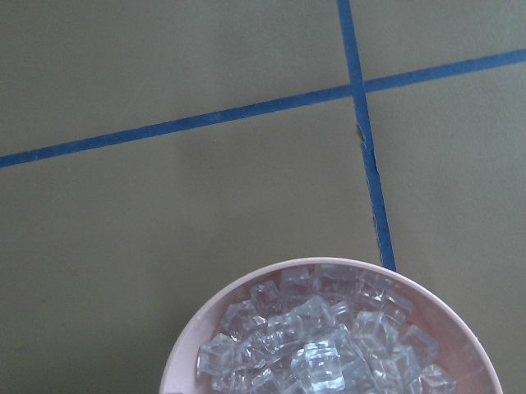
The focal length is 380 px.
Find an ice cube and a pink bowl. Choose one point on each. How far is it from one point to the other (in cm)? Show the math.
Ice cube: at (375, 336), depth: about 24.6 cm
Pink bowl: at (463, 357), depth: about 23.4 cm
Difference across the image: about 5.2 cm
Depth difference = 24.6 - 23.4 = 1.2 cm
Straight-line distance = sqrt(difference across the image^2 + depth difference^2) = sqrt(5.2^2 + 1.2^2) = 5.3 cm
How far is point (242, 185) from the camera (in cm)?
32.5
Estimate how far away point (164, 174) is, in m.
0.33
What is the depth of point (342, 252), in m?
0.32
